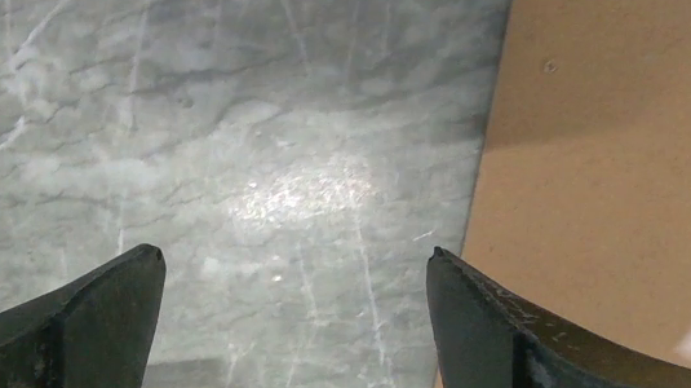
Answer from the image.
the brown backing board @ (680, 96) lateral offset from jaws (centimetres)	11.5 right
approach-axis distance from the fingertips to the brown backing board (centimetres)	4.7
